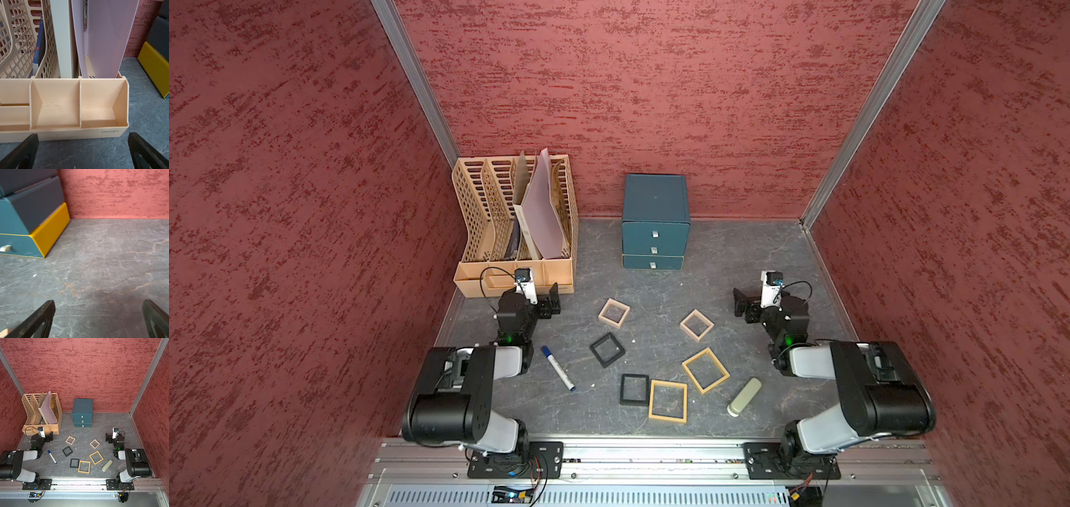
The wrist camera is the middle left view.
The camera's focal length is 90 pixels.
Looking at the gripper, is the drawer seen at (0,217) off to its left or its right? Left
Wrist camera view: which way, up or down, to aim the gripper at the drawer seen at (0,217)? Up
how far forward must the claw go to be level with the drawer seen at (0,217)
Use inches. 5.4 in
